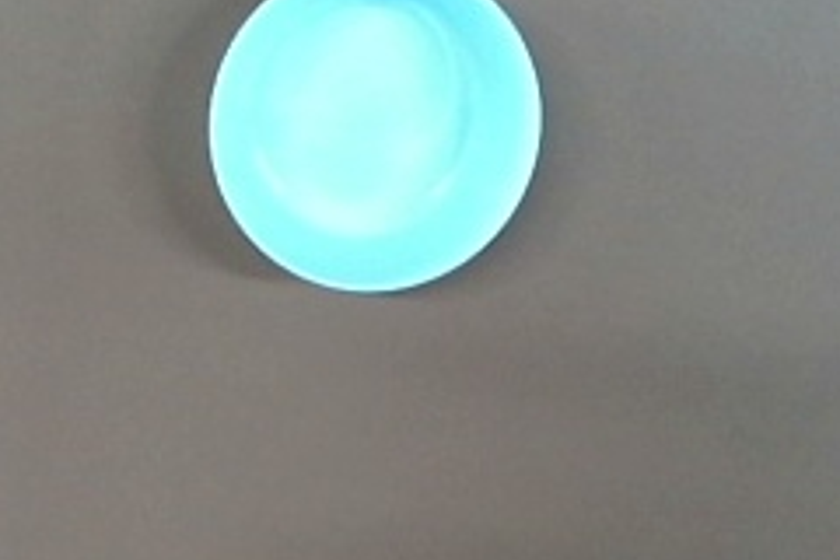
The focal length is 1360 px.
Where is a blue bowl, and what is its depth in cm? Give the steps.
Position in the image: (376, 106)
Opposite edges: (211, 124), (540, 124)
Size in the image = 540 - 211 = 329 px
Physical size ≈ 12.1 cm
Depth = focal length · physical size / size in the image = 1360 · 12.1 / 329 = 50.0 cm
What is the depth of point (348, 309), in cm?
54.8
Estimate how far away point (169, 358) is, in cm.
55.3
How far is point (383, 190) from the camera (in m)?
0.533
